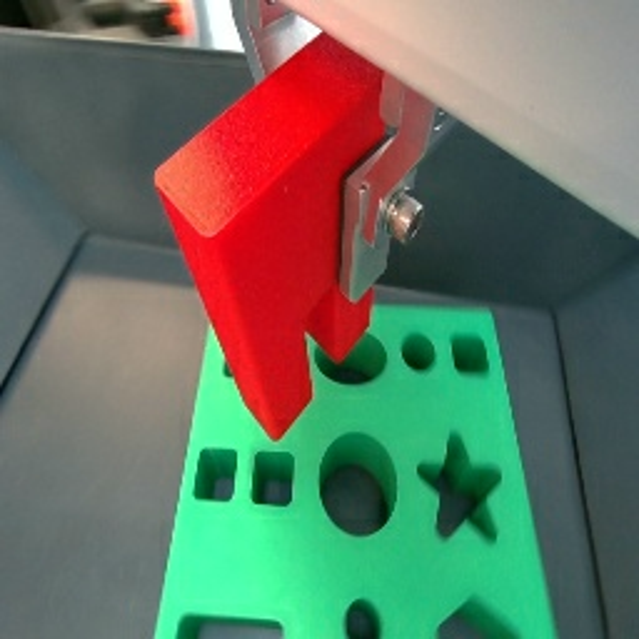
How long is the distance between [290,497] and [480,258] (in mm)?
234

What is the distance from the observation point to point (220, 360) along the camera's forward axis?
0.299 m

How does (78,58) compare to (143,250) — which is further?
(143,250)

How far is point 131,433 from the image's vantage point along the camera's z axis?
0.328m

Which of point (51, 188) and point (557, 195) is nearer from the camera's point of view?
point (557, 195)

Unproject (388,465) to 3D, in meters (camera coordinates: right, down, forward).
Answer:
(0.054, 0.078, 0.275)

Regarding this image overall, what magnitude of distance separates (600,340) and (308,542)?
0.278 metres

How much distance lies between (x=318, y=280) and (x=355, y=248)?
1.7 centimetres

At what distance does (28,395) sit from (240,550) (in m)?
0.238

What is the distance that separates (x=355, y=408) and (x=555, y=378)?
0.197 metres

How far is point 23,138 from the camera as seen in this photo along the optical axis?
0.382 metres

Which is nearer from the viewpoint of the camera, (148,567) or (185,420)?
(148,567)

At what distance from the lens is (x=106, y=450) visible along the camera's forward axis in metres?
0.321

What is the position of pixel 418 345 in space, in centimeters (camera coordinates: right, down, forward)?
(8.6, 1.6, 31.6)

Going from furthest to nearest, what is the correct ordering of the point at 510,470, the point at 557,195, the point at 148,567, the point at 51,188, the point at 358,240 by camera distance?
the point at 51,188, the point at 557,195, the point at 148,567, the point at 510,470, the point at 358,240

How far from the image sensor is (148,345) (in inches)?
14.34

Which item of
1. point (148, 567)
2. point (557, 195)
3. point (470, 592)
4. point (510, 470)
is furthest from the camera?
point (557, 195)

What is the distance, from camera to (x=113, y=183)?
39.1 centimetres

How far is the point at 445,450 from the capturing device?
0.267 meters

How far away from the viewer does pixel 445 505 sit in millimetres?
297

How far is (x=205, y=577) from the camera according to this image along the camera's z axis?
0.236m

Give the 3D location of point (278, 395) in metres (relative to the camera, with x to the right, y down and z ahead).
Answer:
(-0.014, 0.024, 0.161)

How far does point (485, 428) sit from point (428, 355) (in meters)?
0.061
